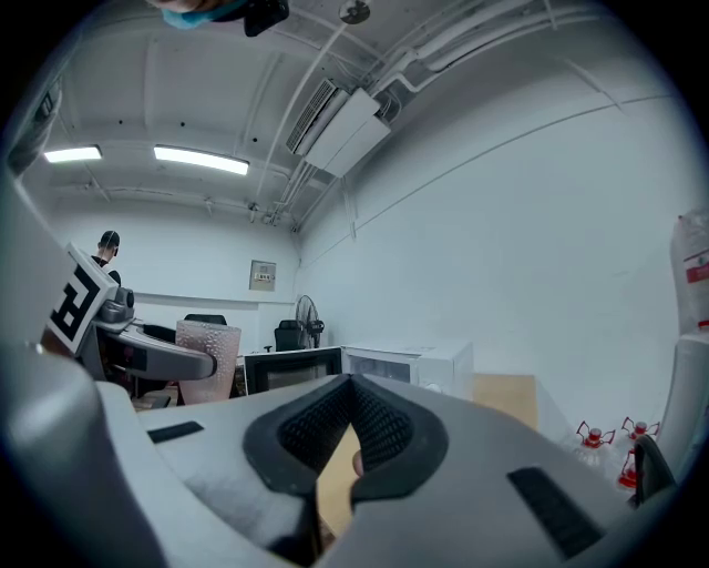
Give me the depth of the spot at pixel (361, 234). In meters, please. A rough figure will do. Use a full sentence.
The depth of the spot at pixel (361, 234) is 1.8 m.

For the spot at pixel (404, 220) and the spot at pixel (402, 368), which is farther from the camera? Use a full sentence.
Of the two, the spot at pixel (404, 220) and the spot at pixel (402, 368), the farther is the spot at pixel (404, 220).

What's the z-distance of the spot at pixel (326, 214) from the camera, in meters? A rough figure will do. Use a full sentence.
The spot at pixel (326, 214) sits 2.5 m from the camera.

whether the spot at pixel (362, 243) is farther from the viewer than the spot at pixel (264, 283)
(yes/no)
No

